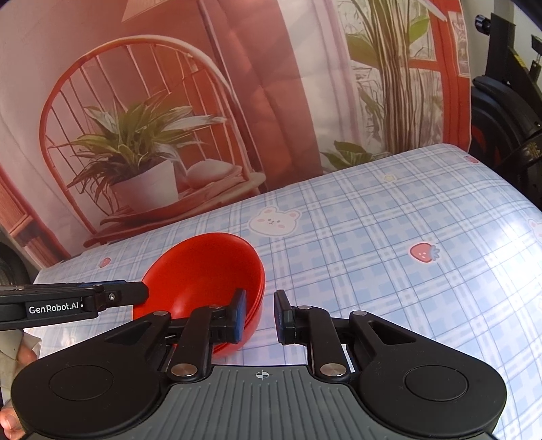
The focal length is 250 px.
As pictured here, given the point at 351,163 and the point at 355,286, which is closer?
the point at 355,286

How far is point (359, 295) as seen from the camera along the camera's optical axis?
20.1 cm

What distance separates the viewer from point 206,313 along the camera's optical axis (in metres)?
0.09

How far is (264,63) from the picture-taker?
0.32 m

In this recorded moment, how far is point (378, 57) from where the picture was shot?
1.014ft

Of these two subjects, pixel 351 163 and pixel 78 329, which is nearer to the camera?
pixel 78 329

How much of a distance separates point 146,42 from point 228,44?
126 millimetres

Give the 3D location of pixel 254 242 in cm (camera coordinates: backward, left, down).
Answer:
(-29.0, 0.5, 0.6)

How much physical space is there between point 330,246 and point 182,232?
0.21 meters

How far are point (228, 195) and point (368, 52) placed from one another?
37.1 centimetres

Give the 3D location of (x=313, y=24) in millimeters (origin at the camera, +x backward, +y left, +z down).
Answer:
(-277, -81, -321)

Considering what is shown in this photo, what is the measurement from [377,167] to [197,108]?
0.943 ft

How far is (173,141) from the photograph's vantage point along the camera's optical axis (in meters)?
0.39

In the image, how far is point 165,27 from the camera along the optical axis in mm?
258

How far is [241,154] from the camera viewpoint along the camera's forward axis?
43.8cm

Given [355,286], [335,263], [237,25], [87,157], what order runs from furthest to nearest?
1. [87,157]
2. [237,25]
3. [335,263]
4. [355,286]

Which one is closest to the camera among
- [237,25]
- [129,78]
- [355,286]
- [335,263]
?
[355,286]

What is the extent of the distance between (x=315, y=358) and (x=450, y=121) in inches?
21.71

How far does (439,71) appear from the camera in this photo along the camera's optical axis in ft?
1.00

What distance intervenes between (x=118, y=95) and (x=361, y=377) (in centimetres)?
45.2

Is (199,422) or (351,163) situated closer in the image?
(199,422)

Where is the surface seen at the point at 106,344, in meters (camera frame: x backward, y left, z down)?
(-0.062, 0.046, 0.032)

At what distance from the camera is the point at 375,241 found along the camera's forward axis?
0.23 metres
